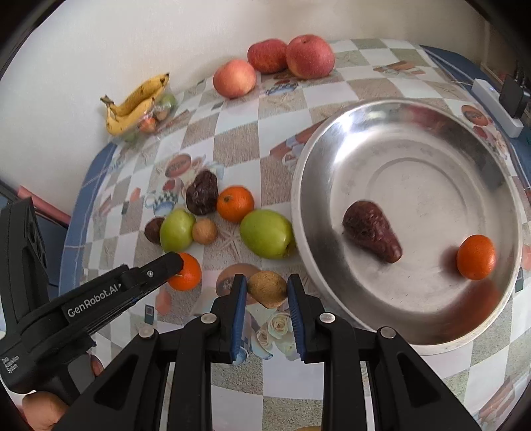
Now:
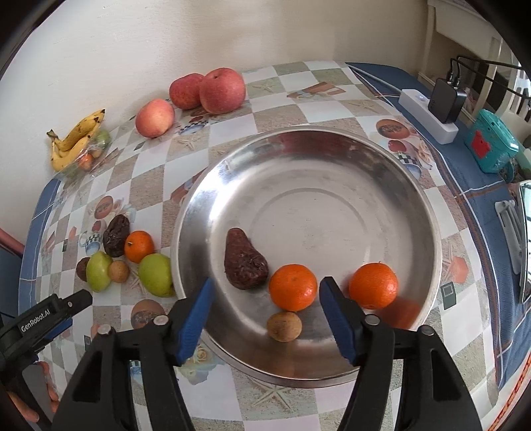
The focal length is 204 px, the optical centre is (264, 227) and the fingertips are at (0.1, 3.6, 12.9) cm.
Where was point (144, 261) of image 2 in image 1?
[249, 218]
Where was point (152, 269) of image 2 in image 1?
[265, 225]
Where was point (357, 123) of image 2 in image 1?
[446, 104]
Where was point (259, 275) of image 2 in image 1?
[386, 236]
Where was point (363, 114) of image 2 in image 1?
[448, 97]
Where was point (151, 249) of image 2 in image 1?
[252, 206]
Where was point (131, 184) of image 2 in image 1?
[214, 141]
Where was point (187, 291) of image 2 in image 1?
[311, 251]
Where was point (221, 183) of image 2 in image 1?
[336, 142]
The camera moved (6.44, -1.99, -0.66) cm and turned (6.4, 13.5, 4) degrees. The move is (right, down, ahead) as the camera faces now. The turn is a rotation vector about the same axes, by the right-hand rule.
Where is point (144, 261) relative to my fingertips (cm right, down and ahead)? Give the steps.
Match in image 1: (249, 218)
Lens distortion: too large to triangulate
Depth ≈ 16.9 cm
Right of the camera ≈ -11.5 cm
Down from the camera ≈ 3.2 cm
Offset = (right, down, depth) − fingertips = (-11.5, 3.2, 16.9) − (0.1, 3.6, 12.9) = (-11.6, -0.4, 4.0) cm
Between the fingers? no
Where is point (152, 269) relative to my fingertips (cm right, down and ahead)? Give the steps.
Match in image 1: (265, 225)
Lens distortion: too large to triangulate
Depth ≈ 16.1 cm
Right of the camera ≈ -10.1 cm
Down from the camera ≈ 3.7 cm
Offset = (right, down, depth) − fingertips = (-10.1, 3.7, 16.1) − (0.1, 3.6, 12.9) = (-10.2, 0.1, 3.2) cm
Between the fingers? no
